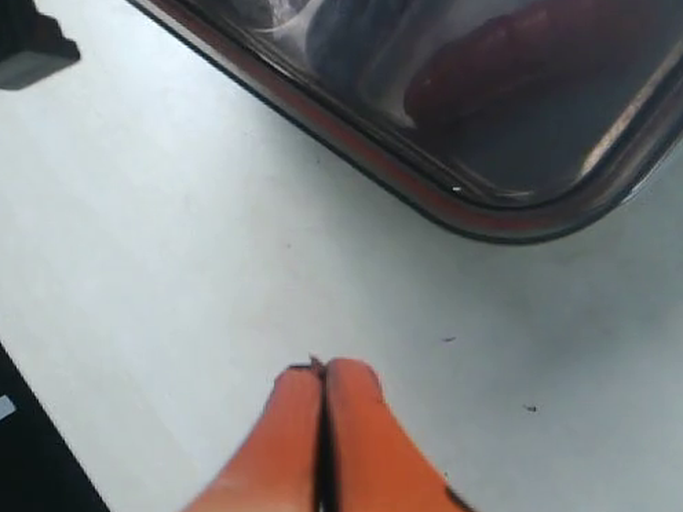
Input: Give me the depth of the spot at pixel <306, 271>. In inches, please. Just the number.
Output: 11.5
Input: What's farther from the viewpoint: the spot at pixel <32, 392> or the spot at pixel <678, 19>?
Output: spot at pixel <32, 392>
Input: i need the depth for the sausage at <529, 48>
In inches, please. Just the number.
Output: 10.1
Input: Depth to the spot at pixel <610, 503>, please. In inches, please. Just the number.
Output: 10.1
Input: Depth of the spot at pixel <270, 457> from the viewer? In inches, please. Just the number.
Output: 3.3
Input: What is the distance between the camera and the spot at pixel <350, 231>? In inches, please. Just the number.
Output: 11.4
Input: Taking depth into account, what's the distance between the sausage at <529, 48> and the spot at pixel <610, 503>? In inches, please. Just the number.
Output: 6.7
